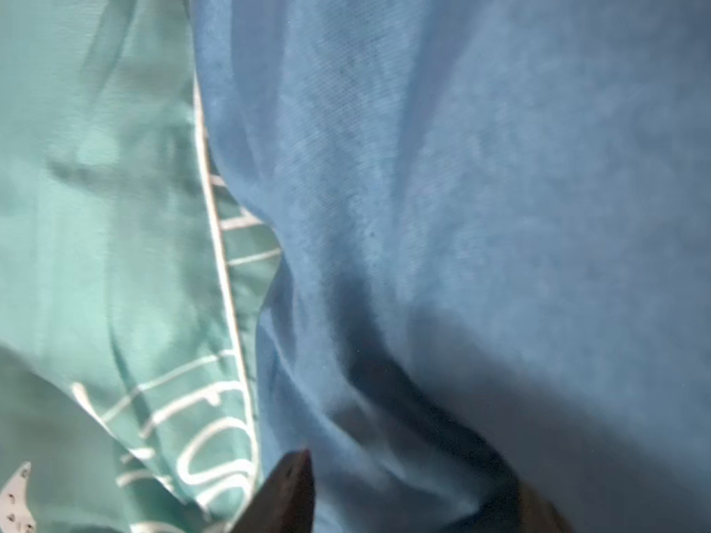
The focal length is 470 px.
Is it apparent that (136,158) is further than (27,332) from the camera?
No

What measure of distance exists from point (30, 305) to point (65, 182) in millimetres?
50

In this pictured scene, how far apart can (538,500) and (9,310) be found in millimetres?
211

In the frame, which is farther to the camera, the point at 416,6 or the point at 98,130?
the point at 98,130

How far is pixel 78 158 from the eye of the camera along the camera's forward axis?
18.3cm

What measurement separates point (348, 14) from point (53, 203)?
0.161 metres

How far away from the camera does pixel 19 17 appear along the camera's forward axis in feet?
0.636

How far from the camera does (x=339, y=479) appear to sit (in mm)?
101

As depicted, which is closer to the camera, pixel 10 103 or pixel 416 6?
pixel 416 6

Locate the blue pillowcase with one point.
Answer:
(604, 176)

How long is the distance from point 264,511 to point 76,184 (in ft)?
0.507

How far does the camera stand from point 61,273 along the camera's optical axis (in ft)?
0.631

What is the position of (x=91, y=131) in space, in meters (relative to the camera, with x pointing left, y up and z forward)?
(0.097, 0.047, 0.181)

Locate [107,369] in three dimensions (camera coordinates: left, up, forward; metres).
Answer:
(0.096, -0.037, 0.198)

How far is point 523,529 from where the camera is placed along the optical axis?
8.0 cm

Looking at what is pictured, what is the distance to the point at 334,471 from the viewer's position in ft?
0.336

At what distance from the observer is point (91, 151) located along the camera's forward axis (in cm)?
18.2

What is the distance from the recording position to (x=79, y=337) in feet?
0.650
